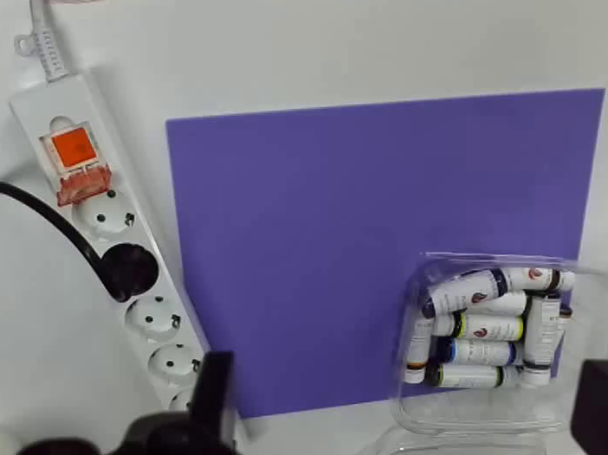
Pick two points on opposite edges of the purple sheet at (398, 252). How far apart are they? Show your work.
True size ~ 32.5 cm
Endpoints: (184, 270), (579, 238)
Size in pixels = sqrt((579 - 184)**2 + (270 - 238)**2) = 396 px
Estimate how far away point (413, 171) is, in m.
0.478
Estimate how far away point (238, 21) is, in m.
0.412
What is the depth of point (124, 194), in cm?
41.5
